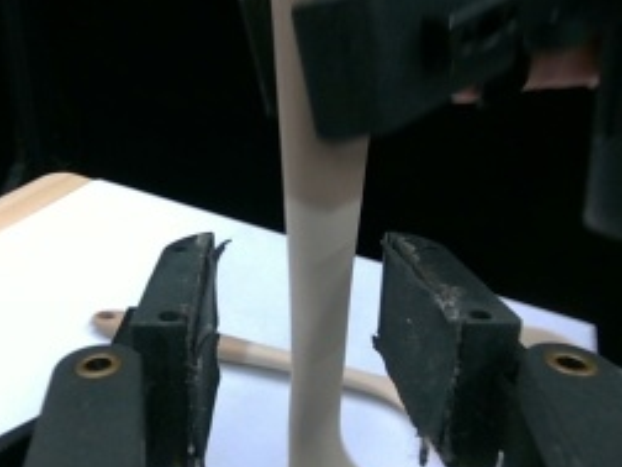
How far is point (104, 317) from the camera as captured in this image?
38.5 cm

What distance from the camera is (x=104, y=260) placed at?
0.468 metres

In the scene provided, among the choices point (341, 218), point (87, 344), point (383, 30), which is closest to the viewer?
point (383, 30)

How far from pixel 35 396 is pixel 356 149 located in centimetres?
32.2

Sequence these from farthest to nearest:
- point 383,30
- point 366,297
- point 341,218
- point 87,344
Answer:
1. point 366,297
2. point 87,344
3. point 341,218
4. point 383,30

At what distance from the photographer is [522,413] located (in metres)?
0.073

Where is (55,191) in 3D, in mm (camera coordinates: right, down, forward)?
(-298, -49, 597)

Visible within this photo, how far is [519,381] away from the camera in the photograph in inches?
2.93

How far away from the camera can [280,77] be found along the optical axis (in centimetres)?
9.1

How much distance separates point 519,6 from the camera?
0.092 meters

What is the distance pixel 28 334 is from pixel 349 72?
37.8cm

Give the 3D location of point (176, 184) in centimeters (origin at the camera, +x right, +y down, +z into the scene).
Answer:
(-34.0, -12.4, 132.2)

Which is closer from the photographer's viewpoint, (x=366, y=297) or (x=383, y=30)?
(x=383, y=30)

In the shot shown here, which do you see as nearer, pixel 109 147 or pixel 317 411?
pixel 317 411

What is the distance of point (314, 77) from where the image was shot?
0.085 m

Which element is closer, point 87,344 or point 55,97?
point 87,344

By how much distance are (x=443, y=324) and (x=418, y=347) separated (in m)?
0.010

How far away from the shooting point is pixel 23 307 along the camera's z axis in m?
0.401

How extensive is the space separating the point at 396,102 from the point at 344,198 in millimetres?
23

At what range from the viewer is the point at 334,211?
0.106m

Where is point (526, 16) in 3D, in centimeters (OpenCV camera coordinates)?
(3.6, -3.6, 9.4)

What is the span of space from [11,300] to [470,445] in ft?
1.377

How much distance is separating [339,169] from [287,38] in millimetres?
25
